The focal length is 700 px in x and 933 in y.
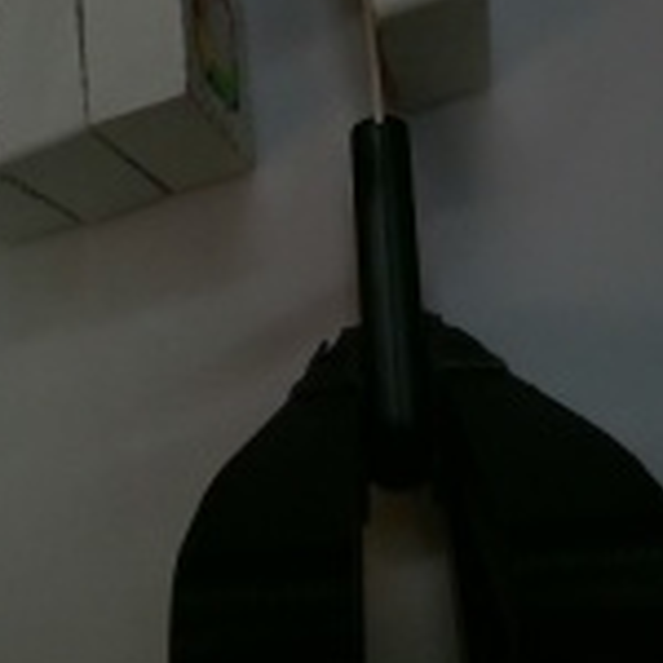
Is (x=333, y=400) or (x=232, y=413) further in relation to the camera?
(x=232, y=413)

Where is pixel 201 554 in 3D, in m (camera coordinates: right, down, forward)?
(-0.014, 0.018, 0.076)

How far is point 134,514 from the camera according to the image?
0.161 meters

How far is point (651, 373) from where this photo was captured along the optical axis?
0.134m

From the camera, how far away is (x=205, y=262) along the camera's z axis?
163mm

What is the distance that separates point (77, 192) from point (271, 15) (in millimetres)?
54

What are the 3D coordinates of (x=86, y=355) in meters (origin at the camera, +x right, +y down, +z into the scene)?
(-0.058, 0.004, 0.169)

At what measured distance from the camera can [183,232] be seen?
16.5 centimetres

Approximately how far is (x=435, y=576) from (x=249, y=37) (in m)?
0.101

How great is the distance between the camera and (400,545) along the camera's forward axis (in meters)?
0.145

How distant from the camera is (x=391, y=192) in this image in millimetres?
128

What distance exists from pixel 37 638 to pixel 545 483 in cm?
12.9

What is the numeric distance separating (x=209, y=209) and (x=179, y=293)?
0.016 m

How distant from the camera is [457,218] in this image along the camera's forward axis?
0.482ft

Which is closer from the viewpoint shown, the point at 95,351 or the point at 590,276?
the point at 590,276

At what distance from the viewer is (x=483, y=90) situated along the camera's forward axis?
0.148 m

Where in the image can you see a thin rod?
[373,254]
